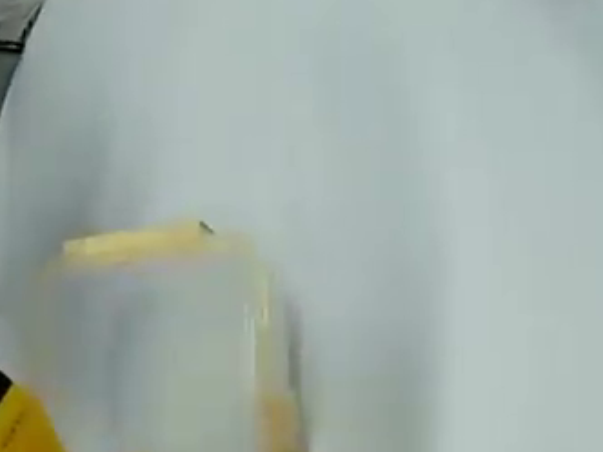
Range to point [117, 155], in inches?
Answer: 9.2
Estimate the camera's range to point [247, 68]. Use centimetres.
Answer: 24.5
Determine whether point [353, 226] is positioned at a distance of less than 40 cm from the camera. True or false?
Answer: true
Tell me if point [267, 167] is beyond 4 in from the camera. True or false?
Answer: true
